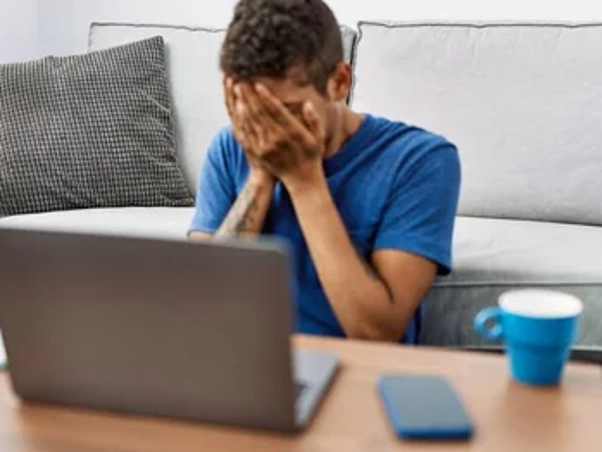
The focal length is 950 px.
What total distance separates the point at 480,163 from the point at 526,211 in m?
0.15

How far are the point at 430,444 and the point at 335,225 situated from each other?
18.0 inches

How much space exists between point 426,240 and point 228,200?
321 mm

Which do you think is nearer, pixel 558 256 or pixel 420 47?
pixel 558 256

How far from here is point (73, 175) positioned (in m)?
2.32

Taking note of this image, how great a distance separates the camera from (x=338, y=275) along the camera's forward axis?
4.13 feet

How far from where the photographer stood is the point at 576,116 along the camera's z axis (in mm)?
2239

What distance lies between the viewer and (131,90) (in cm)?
244

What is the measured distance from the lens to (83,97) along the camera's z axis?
240 centimetres

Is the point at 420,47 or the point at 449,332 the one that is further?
the point at 420,47

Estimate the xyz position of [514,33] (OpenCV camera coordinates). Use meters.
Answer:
(0.51, -0.46, 2.33)

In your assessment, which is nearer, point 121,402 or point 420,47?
point 121,402

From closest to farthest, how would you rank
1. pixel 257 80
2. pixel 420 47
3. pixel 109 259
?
pixel 109 259 → pixel 257 80 → pixel 420 47

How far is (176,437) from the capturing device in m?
0.87

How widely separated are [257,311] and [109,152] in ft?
5.33

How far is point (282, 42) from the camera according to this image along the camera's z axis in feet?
3.86

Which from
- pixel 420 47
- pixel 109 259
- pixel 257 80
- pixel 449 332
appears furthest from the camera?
pixel 420 47

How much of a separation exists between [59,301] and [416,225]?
1.95 ft

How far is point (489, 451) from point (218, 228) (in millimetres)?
687

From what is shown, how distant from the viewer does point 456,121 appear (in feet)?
7.46

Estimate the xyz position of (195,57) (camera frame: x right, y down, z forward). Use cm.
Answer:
(-28, -45, 254)

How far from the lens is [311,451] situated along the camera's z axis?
85 centimetres

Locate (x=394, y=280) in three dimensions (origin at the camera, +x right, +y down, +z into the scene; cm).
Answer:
(13, 7, 130)
